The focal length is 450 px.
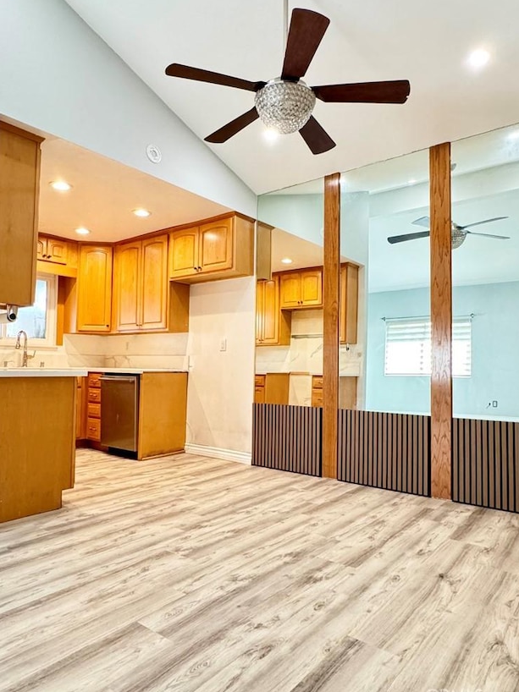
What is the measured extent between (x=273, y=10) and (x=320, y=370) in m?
2.56

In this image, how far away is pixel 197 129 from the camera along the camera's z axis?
3657 millimetres

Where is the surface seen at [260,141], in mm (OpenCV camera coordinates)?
(6, -1644, 3646)

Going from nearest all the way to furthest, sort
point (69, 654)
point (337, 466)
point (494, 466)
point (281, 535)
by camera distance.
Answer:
point (69, 654) → point (281, 535) → point (494, 466) → point (337, 466)

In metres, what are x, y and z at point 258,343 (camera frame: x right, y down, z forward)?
(-0.01, -0.03, 4.36)

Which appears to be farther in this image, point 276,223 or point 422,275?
point 276,223

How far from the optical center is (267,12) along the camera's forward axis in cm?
262

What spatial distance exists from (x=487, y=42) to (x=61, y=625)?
3.45 metres

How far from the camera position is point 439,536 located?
98.8 inches

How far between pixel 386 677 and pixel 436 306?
8.28 feet

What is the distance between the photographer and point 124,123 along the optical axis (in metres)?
3.20

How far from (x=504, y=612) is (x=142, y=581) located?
1436 mm

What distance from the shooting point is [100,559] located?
213 centimetres

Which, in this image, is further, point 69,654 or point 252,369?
point 252,369

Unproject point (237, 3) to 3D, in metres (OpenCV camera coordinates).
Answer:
(-0.13, -1.97, 2.60)

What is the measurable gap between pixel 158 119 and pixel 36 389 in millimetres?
2181

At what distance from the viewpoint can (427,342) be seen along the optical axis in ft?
11.3

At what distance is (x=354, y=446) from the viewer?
3.73 metres

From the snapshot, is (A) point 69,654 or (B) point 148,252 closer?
(A) point 69,654

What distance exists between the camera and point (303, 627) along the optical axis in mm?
1602

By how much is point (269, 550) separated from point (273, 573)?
0.26 metres

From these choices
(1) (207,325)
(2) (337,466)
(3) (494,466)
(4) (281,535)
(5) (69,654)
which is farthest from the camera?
(1) (207,325)

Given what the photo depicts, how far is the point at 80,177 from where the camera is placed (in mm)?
3441
